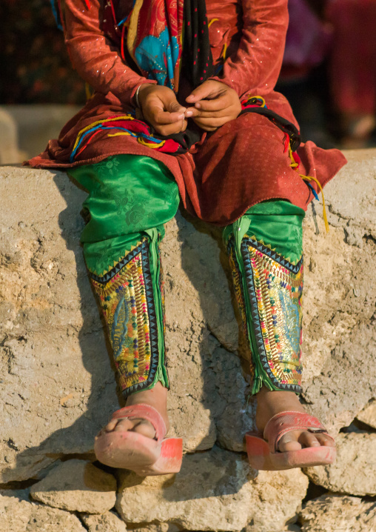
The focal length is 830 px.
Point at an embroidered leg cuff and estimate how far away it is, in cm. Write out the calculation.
Pixel: (269, 312)
Edges: (254, 239), (284, 389)
Size in pixels = sqrt((284 - 254)**2 + (389 - 239)**2) = 153 px
Physical size ~ 22.6 cm
Distance = focal length * physical size / size in pixels = 830 * 22.6 / 153 = 122.6 cm
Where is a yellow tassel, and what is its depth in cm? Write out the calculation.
Pixel: (310, 178)
Edges: (289, 144), (329, 231)
Size in pixels = sqrt((329 - 289)**2 + (231 - 144)**2) = 96 px
Physical size ~ 14.9 cm
Distance = focal length * physical size / size in pixels = 830 * 14.9 / 96 = 128.8 cm
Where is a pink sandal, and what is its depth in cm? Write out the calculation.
Pixel: (287, 458)
Edges: (246, 447), (333, 440)
Size in pixels = sqrt((333 - 246)**2 + (447 - 440)**2) = 87 px
Physical size ~ 12.2 cm
Distance = focal length * physical size / size in pixels = 830 * 12.2 / 87 = 116.4 cm
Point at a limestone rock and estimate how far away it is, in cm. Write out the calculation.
Pixel: (77, 487)
Edges: (32, 486), (115, 490)
Size in pixels = sqrt((115 - 32)**2 + (490 - 486)**2) = 83 px
Physical size ~ 13.2 cm
Distance = focal length * physical size / size in pixels = 830 * 13.2 / 83 = 132.0 cm
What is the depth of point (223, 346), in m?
1.342
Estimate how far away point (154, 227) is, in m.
1.228
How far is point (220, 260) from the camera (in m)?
1.337
